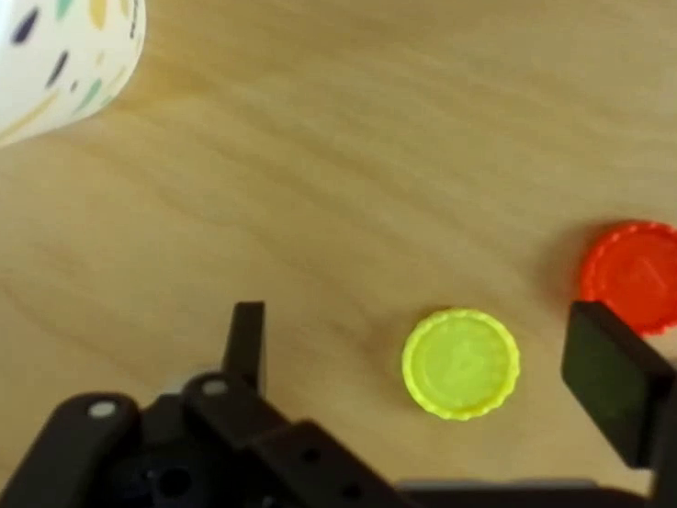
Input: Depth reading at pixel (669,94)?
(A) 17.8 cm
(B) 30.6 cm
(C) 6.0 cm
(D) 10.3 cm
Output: (A)
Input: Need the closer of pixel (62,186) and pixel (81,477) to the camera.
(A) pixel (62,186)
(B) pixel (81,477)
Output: (B)
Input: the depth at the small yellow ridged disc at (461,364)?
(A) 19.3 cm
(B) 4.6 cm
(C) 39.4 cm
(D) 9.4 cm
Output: (A)
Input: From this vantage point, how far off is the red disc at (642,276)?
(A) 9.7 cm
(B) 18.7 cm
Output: (B)
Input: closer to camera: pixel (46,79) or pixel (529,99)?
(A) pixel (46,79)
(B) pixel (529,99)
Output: (A)
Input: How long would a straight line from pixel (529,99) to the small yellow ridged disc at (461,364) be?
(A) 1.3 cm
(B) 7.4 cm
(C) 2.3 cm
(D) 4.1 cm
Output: (B)
